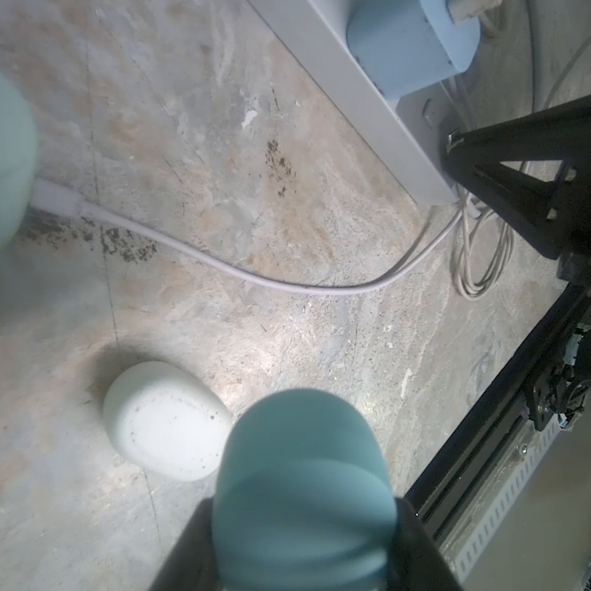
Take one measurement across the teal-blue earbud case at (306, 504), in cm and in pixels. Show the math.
Real size ≈ 3.9 cm
Edge pixels: (212, 504), (395, 504)
Size in pixels = 395 − 212 = 183 px
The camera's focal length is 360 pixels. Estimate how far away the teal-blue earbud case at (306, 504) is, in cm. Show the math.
Distance = focal length × real size ÷ size in pixels = 360 × 3.9 ÷ 183 = 7.7 cm
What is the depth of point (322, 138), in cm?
21.2
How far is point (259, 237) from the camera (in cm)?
19.8
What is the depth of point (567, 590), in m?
0.548
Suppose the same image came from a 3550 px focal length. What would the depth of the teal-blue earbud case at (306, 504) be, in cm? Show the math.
Distance = focal length × real size ÷ size in pixels = 3550 × 3.9 ÷ 183 = 75.7 cm
